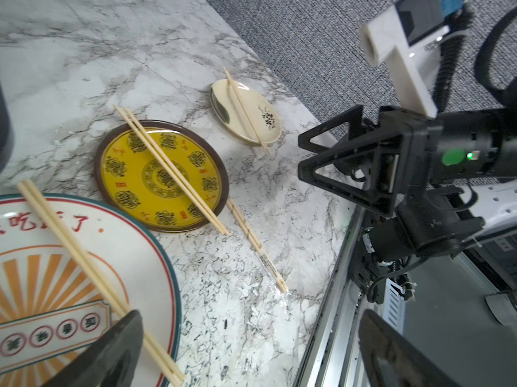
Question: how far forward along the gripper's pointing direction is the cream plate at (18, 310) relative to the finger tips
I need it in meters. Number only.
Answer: 0.038

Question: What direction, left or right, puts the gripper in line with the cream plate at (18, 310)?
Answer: left

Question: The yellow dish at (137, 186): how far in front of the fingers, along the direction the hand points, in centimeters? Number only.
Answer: 15.5

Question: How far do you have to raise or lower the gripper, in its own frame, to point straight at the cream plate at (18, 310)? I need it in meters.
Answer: down 0.044

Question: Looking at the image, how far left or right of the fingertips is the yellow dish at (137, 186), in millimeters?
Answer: left 120

